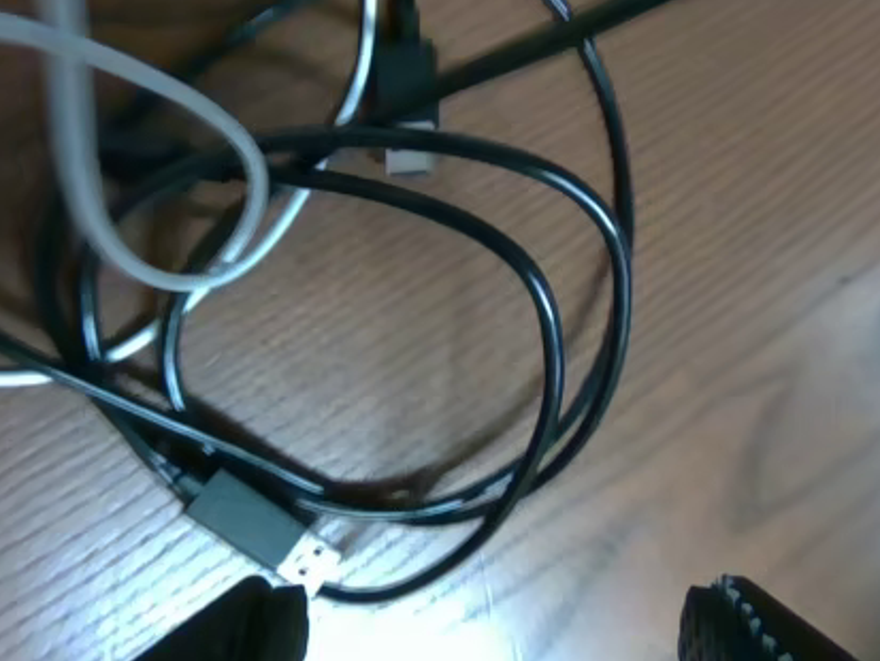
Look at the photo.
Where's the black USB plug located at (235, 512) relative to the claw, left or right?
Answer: left
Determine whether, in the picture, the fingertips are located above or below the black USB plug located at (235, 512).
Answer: Below
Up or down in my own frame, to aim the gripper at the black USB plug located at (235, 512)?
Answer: Down
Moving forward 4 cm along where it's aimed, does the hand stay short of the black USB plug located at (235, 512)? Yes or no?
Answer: Yes
